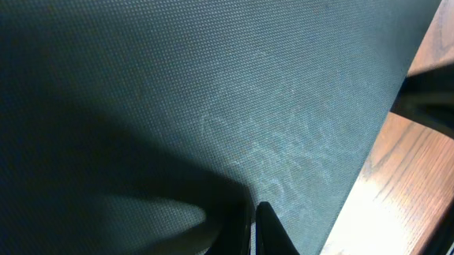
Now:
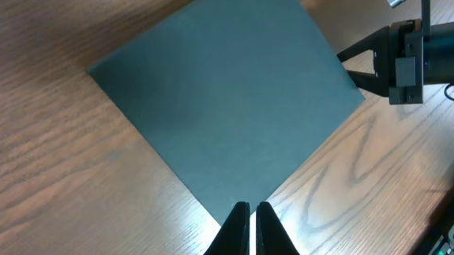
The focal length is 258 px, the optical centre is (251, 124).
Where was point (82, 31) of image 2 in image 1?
out of view
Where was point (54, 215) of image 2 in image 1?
out of view
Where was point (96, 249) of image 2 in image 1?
out of view
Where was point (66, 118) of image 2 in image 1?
out of view
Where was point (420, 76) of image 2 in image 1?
out of view
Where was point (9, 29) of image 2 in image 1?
out of view
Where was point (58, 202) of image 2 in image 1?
out of view
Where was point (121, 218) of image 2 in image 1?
out of view
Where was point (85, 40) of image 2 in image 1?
out of view
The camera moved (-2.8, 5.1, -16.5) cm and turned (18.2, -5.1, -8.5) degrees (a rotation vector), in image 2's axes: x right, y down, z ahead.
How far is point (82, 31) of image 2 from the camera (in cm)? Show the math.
Same point in image 1: out of view, so can't triangulate
Depth by eye ~ 27.1 cm
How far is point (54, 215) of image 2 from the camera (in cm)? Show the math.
Same point in image 1: out of view, so can't triangulate
Depth by eye ~ 25.3 cm
